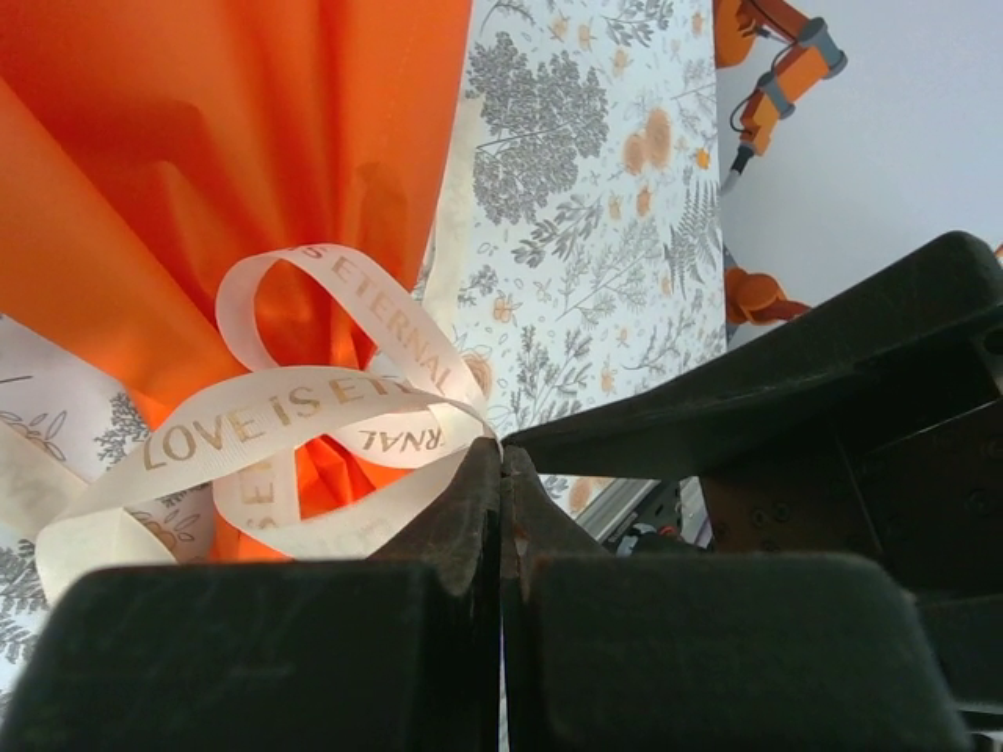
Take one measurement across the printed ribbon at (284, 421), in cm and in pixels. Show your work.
Real size ≈ 16.3 cm
Edge pixels: (46, 594), (428, 318)
Size in the image = sqrt((428 - 46)^2 + (594 - 318)^2) = 471 px
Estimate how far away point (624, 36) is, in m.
0.440
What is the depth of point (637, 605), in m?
0.032
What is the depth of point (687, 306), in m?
0.575
